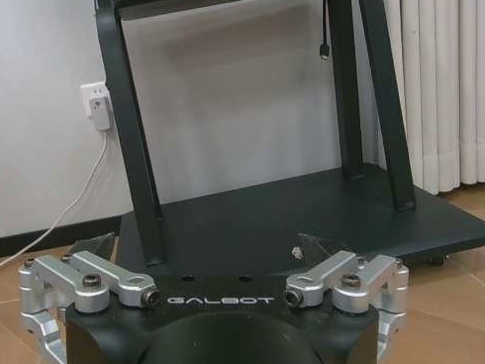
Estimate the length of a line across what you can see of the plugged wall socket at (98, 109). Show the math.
Physical span: about 12.3 cm
Edge pixels: (93, 83), (102, 130)
Span in the image = sqrt((102 - 93)^2 + (130 - 83)^2) = 48 px
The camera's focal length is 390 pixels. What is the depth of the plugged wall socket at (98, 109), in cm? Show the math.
Distance = focal length * physical span / span in the image = 390 * 12.3 / 48 = 99.9 cm
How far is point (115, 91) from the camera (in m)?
0.738
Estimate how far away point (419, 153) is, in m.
0.935
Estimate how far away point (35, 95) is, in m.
1.007
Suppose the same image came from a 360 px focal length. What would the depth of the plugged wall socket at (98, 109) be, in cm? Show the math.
Distance = focal length * physical span / span in the image = 360 * 12.3 / 48 = 92.2 cm
